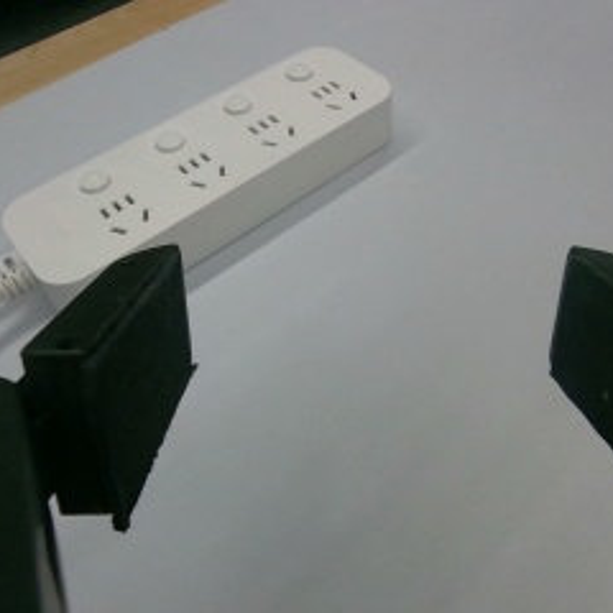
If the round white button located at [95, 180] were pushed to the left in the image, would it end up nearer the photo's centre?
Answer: No.
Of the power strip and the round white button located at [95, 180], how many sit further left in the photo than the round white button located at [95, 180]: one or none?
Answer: None.
